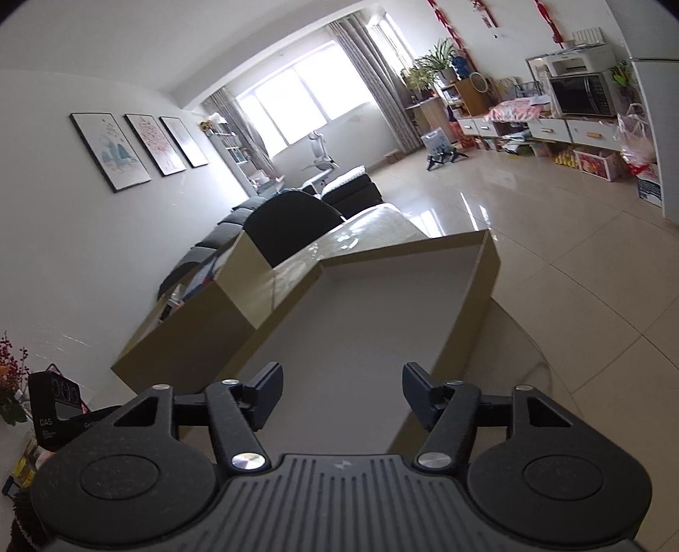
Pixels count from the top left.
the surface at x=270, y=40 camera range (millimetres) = 2818
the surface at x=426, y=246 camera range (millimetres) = 320
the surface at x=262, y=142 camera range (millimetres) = 4389
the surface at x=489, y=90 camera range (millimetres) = 2424
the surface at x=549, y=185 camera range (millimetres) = 1740
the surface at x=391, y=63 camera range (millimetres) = 3909
